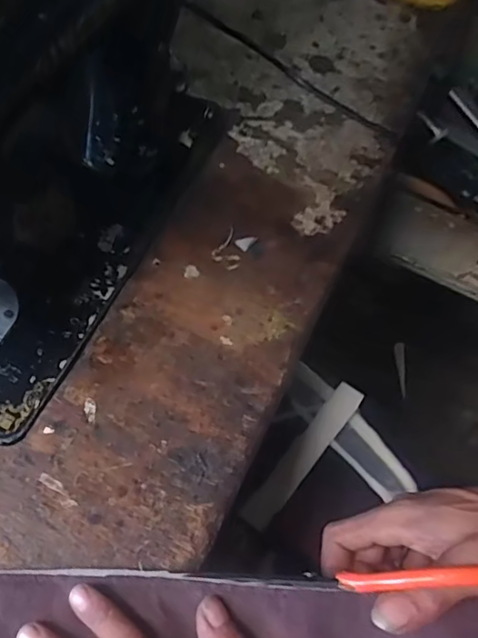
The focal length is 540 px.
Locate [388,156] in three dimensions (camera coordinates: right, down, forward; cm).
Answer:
(12.6, -14.0, 54.8)

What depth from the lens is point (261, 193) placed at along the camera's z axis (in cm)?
50.4

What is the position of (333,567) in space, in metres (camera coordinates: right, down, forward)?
(0.059, 0.169, 0.356)

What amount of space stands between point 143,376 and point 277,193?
0.21 meters

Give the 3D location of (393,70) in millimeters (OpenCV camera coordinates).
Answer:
(141, -238, 607)

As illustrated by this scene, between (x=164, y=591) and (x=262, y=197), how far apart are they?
33.7 cm

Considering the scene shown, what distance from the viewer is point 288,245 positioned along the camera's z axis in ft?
1.57

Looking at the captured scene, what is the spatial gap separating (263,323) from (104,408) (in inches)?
5.61

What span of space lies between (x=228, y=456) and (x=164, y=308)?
12.9cm

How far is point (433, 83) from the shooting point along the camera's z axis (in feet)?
2.32

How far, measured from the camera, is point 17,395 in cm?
36.9

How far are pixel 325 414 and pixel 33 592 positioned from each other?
0.34 meters

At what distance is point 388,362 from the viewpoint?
1.28m

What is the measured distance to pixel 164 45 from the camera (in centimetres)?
42.4

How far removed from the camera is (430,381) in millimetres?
1323

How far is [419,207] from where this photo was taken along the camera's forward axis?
0.62 m

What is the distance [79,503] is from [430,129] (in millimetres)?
578

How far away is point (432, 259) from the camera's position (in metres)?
0.66

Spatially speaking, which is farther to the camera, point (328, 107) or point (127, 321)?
point (328, 107)

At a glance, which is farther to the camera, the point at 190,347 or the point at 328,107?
the point at 328,107
